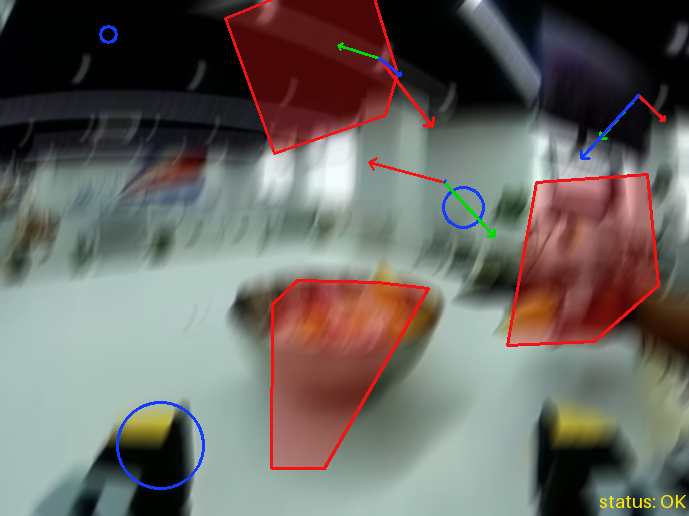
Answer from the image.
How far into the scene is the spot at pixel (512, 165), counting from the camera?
423.6 centimetres

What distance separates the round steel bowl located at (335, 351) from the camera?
20.8 centimetres

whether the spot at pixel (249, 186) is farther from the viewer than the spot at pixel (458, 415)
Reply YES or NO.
YES

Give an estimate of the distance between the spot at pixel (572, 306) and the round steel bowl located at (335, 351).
21.4 centimetres

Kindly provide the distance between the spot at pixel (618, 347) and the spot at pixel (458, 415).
33.2 centimetres

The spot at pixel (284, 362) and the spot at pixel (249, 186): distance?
665.0 centimetres

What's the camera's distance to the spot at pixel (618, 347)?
34.0 centimetres

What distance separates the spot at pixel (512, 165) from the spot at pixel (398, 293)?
484.2 centimetres

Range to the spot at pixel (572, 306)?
23.0 centimetres

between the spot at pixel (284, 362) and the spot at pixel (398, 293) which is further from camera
The spot at pixel (398, 293)

